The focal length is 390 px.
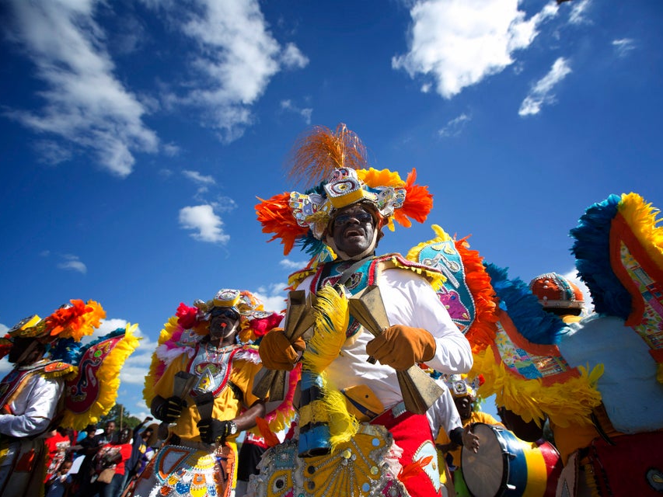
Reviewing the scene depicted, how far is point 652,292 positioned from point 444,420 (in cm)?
174

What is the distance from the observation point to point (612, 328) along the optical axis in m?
2.69

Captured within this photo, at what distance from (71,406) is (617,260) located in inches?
220

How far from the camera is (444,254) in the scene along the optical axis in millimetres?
2962

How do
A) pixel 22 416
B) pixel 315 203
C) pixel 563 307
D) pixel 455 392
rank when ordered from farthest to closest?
1. pixel 455 392
2. pixel 22 416
3. pixel 563 307
4. pixel 315 203

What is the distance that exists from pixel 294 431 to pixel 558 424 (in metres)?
1.96

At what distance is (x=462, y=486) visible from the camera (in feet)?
14.1

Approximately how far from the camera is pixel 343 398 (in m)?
1.68

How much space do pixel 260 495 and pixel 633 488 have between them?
226 cm

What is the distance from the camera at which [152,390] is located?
4.13 metres

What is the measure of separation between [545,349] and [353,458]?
199cm

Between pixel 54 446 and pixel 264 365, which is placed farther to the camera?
pixel 54 446

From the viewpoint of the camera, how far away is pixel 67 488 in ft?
21.7

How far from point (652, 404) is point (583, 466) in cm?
67

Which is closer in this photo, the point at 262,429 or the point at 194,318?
the point at 262,429

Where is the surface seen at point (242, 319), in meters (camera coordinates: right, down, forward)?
(-1.00, 0.80, 4.38)

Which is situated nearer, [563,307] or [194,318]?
[563,307]

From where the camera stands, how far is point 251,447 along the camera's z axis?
16.6 ft

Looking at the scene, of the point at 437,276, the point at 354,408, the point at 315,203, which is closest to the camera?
the point at 354,408

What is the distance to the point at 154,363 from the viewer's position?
433cm

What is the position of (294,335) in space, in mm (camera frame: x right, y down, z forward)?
(-172, 403, 1805)

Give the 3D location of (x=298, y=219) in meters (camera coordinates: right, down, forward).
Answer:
(-0.22, -0.20, 2.64)

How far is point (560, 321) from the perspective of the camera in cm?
295
